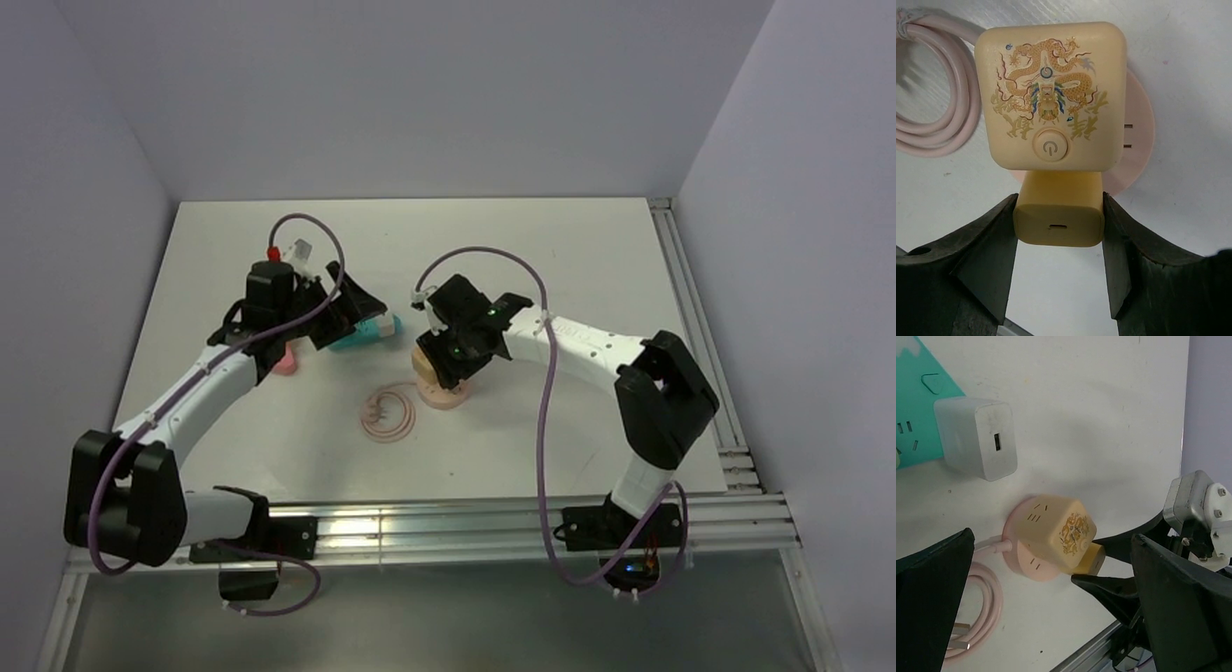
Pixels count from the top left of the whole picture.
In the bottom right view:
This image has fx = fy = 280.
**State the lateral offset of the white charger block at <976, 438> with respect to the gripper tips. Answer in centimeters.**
5.3 cm left or so.

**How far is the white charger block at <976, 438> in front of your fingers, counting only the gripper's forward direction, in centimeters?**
Approx. 7.0 cm.

